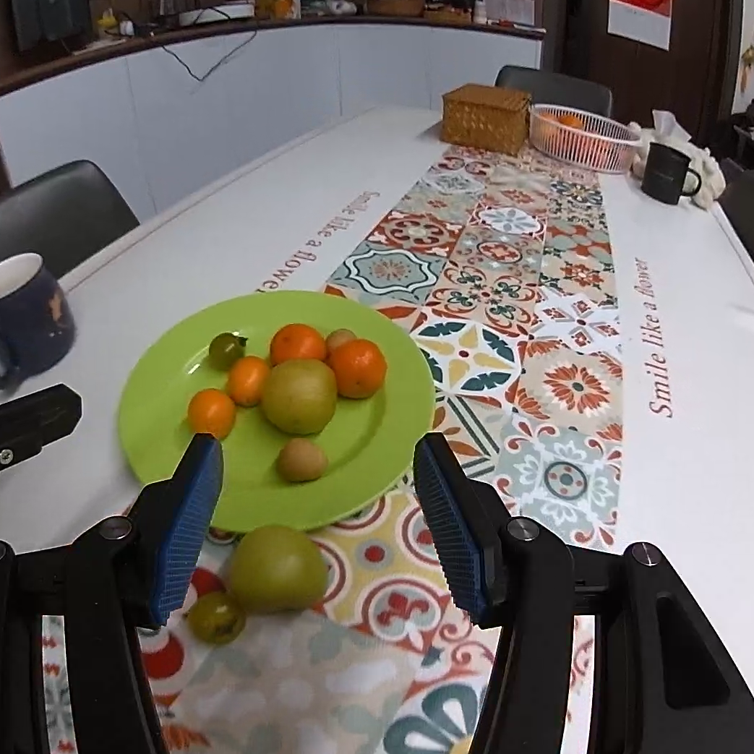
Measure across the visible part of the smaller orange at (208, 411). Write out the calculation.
True span ≈ 3.1 cm
Endpoints: (188, 406), (234, 418)
Apparent span = √((234 - 188)² + (418 - 406)²) = 48 px
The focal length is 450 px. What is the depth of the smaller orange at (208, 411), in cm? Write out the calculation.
Depth = focal length · true span / apparent span = 450 · 3.1 / 48 = 29.1 cm
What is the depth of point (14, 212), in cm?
46.1
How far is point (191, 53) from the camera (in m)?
1.065
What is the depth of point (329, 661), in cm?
17.5
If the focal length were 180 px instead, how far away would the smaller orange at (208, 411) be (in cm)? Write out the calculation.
Depth = focal length · true span / apparent span = 180 · 3.1 / 48 = 11.6 cm
